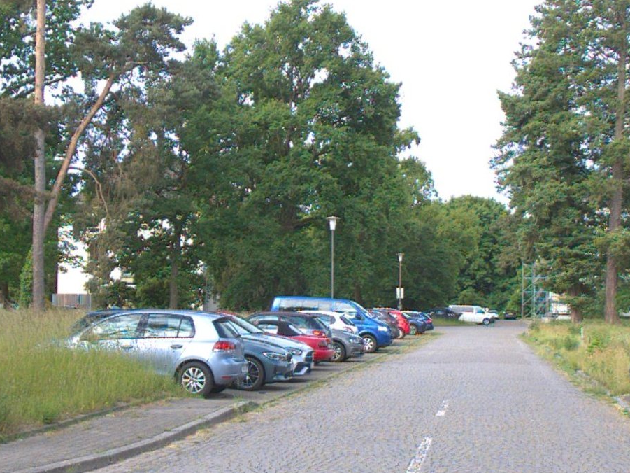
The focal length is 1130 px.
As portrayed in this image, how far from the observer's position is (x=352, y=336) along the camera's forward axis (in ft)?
115

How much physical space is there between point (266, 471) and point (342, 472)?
0.75 m

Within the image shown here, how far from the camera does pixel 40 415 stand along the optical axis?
13400 millimetres

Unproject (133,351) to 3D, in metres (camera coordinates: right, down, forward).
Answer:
(-3.17, 1.91, 19.51)

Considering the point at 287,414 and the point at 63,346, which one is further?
the point at 287,414

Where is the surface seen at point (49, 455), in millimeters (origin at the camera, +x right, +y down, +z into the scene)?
(-2766, 2170, 11579)

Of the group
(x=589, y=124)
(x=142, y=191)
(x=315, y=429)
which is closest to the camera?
(x=315, y=429)

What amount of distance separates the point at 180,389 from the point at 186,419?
3.33 m

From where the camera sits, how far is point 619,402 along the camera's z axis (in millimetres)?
20634

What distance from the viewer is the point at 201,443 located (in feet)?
44.3

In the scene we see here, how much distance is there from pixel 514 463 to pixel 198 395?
27.9ft

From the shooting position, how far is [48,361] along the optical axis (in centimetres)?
1515

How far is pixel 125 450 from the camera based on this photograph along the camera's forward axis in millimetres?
12128

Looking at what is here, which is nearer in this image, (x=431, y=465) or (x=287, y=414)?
(x=431, y=465)

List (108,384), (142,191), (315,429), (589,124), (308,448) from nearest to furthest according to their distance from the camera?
(308,448) → (315,429) → (108,384) → (142,191) → (589,124)

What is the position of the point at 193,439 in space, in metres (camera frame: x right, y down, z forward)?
(-1.50, 2.40, 13.83)

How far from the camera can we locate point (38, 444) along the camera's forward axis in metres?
12.3

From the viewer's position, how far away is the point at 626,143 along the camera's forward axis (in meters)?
77.4

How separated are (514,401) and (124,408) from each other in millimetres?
7402

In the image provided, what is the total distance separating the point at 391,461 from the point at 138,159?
58.2m

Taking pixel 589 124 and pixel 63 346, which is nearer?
pixel 63 346

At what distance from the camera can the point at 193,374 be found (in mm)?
19423

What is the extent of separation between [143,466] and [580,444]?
5350mm
